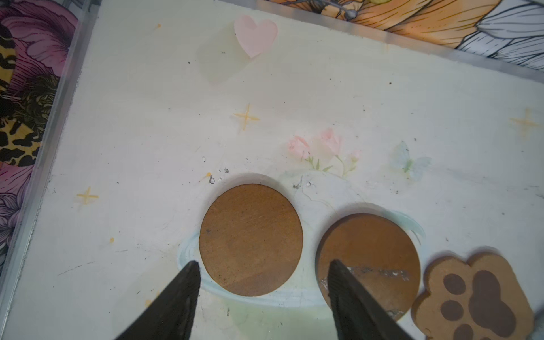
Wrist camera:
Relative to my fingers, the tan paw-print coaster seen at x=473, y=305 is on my right.
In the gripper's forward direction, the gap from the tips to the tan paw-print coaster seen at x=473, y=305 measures 2.2in.
